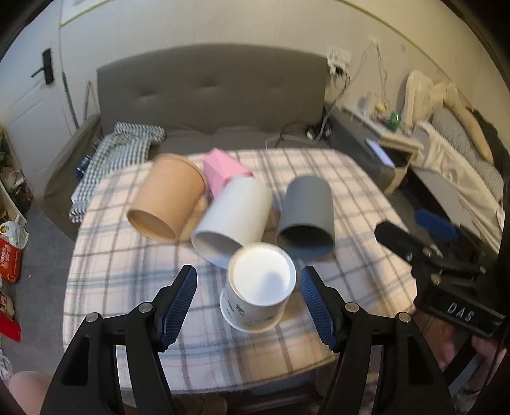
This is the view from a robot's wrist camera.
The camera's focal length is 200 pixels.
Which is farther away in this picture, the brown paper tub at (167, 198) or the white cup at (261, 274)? the brown paper tub
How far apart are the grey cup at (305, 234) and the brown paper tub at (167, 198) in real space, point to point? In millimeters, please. 184mm
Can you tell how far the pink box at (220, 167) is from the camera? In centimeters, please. 26.5cm
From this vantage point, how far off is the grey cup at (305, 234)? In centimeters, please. 26.3cm
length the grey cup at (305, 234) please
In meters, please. 0.108m
